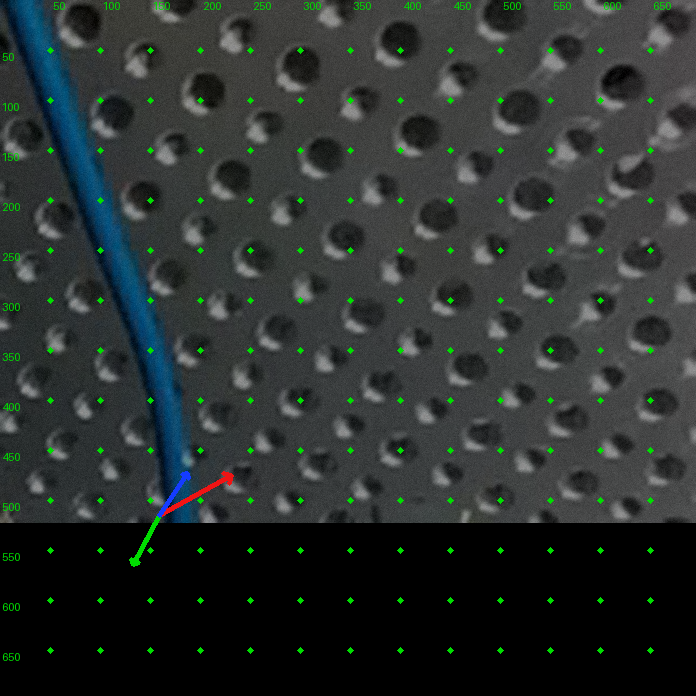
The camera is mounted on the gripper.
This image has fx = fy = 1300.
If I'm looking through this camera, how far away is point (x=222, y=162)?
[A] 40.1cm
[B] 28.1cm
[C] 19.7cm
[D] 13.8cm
B
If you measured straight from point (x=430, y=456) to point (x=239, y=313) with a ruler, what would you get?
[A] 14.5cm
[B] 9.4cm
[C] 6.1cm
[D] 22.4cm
C
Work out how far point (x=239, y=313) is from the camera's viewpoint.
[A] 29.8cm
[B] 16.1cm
A
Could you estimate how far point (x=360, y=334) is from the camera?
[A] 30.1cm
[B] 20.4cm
A
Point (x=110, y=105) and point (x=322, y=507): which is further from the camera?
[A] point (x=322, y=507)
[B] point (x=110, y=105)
A
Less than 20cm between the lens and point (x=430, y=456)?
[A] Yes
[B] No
B
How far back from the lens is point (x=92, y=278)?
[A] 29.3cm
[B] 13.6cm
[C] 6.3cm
A
